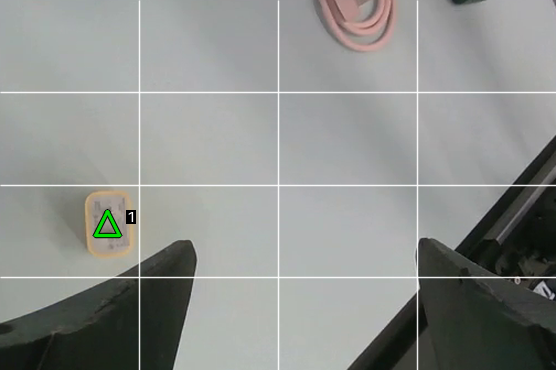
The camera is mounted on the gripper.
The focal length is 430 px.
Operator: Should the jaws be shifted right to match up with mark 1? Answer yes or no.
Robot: No.
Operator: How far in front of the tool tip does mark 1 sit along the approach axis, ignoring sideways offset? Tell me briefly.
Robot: 8.3 cm ahead.
